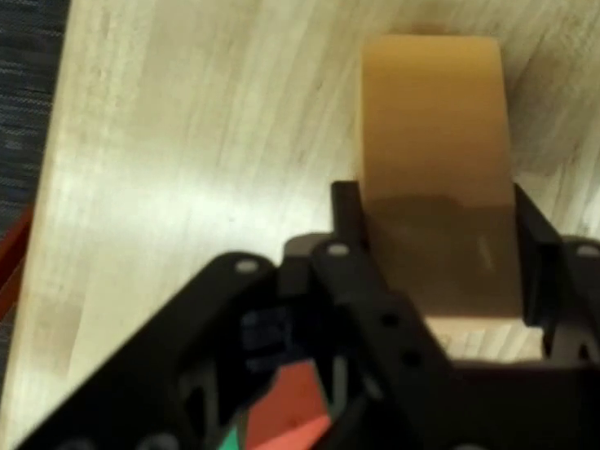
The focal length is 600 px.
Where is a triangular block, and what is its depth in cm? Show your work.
Position in the image: (434, 116)
Edges: (426, 35), (444, 329)
Span in the image = √((444 - 426)² + (329 - 35)²) = 295 px
True span ≈ 7.6 cm
Depth = focal length × true span / span in the image = 600 × 7.6 / 295 = 15.5 cm
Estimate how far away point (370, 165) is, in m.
0.15
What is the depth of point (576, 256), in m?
0.12
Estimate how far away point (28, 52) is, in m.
1.15
